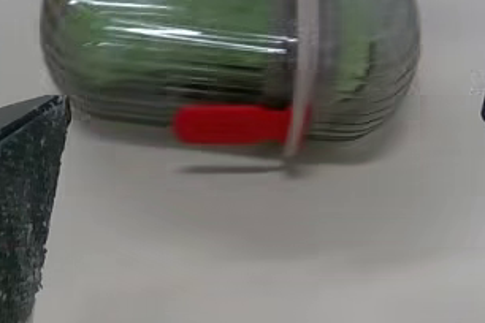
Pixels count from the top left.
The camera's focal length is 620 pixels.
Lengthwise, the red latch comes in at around 0.030 m.
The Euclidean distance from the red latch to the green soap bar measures 0.028 m.
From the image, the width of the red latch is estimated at 0.011 m.
